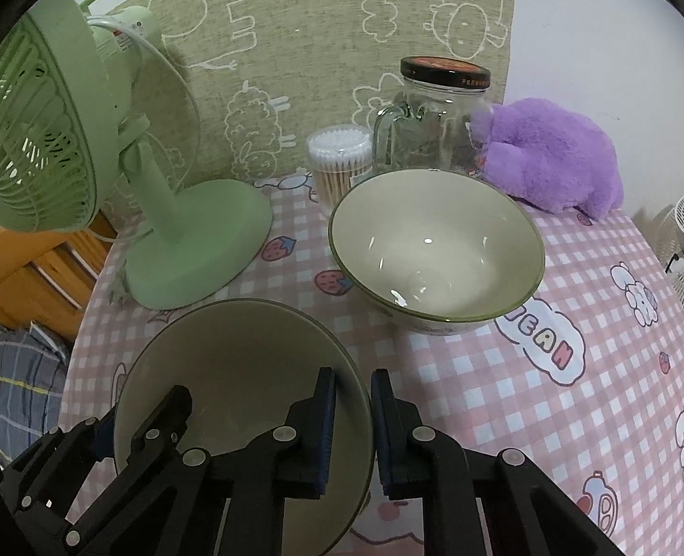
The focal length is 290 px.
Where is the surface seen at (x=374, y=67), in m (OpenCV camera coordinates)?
(0.030, -0.215, 0.239)

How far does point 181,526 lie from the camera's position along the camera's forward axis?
0.037 m

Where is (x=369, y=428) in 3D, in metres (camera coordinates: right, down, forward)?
(0.009, 0.052, 0.091)

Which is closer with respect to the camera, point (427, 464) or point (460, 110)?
point (427, 464)

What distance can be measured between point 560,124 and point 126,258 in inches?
18.96

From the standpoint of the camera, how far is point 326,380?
0.101 meters

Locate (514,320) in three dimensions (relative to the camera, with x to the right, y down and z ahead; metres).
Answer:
(0.128, 0.029, 0.188)

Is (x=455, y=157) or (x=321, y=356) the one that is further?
(x=455, y=157)

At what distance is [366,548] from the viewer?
108mm

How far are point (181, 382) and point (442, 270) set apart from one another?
0.178 metres

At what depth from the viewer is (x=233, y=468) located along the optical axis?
0.208ft

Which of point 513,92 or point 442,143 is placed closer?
point 442,143

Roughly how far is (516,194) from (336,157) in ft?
0.614

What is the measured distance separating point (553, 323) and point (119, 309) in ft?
1.287

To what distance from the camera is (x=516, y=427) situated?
0.141 m

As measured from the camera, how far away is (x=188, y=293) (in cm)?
22.4

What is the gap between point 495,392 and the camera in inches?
6.22

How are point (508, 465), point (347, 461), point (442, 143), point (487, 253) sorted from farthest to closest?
point (442, 143)
point (487, 253)
point (347, 461)
point (508, 465)

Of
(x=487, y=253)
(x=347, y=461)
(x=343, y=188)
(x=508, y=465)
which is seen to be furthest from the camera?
(x=343, y=188)

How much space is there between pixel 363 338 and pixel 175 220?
0.664ft

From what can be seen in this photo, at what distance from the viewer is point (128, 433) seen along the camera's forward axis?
0.321ft

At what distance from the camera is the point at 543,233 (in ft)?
0.784

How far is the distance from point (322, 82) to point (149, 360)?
0.283 meters
